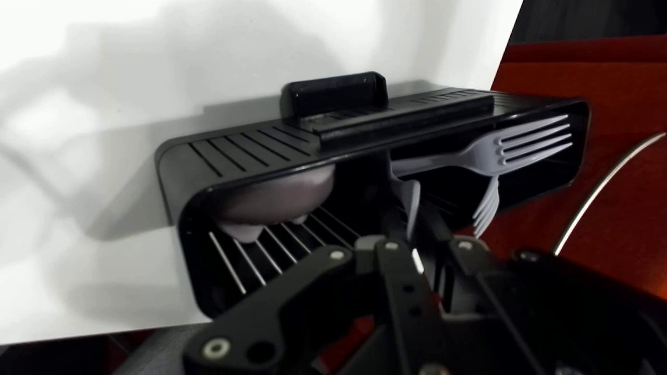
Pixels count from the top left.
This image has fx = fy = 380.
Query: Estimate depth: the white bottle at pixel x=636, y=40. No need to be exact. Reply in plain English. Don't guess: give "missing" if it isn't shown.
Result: missing
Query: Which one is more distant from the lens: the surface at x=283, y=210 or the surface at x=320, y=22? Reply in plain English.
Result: My answer is the surface at x=320, y=22.
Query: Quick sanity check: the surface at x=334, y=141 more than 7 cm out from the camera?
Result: Yes
